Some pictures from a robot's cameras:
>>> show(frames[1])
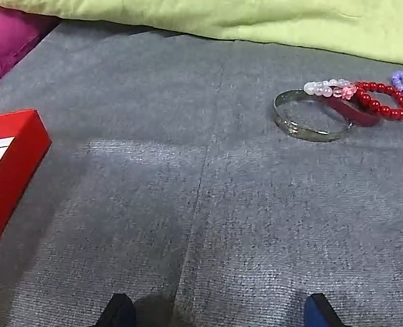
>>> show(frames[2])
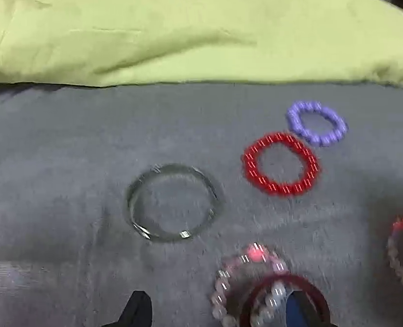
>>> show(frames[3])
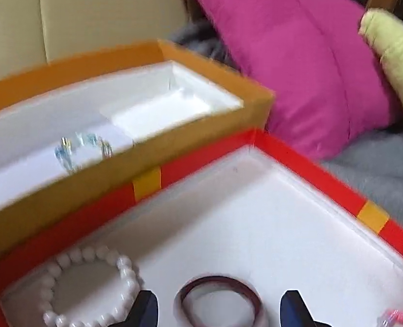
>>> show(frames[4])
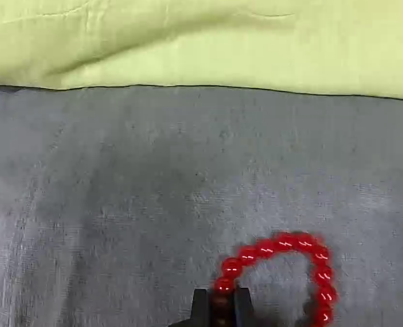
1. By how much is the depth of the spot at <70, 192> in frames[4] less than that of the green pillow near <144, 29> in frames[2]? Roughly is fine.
0.13 m
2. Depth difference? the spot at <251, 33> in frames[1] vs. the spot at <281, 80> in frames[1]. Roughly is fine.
0.08 m
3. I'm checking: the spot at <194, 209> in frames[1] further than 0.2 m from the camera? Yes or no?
no
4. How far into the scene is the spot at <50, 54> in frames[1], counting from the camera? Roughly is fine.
0.36 m
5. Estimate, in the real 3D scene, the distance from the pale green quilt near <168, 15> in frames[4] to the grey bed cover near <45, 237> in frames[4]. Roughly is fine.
0.16 m
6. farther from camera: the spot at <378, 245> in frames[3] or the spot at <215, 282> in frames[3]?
the spot at <378, 245> in frames[3]
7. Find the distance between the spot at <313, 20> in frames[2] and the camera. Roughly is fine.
0.34 m
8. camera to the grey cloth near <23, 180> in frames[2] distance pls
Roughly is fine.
0.22 m
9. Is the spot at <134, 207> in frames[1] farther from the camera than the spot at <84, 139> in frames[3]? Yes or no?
no
